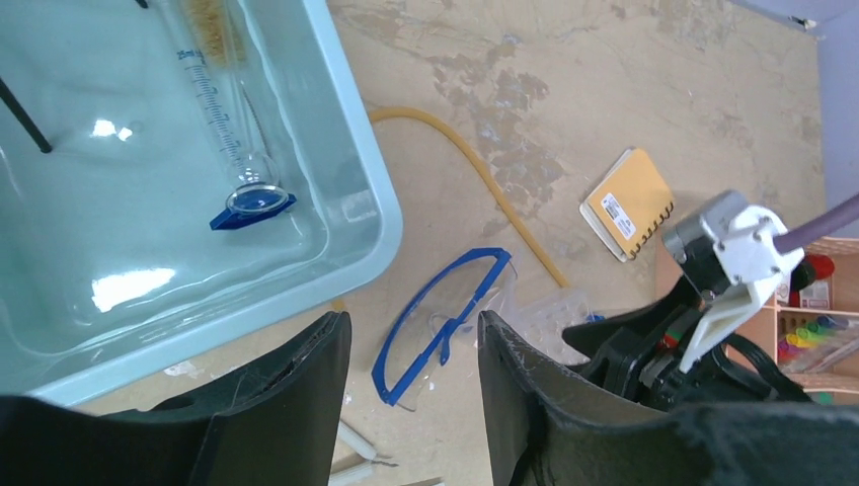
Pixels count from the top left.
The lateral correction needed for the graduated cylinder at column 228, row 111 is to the left.
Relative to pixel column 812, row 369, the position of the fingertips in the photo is higher.
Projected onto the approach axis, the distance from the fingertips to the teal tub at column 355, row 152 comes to 95 millimeters.
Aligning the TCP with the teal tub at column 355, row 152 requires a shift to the left.
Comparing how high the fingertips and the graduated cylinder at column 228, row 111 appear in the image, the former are lower.
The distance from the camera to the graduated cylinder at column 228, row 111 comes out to 312 millimeters.
